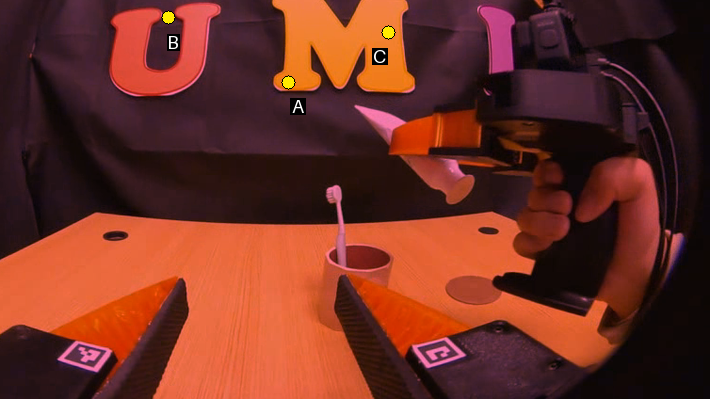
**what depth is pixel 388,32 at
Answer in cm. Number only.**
63.5

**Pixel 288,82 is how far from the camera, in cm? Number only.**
61.2

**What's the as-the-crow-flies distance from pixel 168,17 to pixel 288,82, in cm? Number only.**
36.8

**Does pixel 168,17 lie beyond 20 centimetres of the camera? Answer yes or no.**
yes

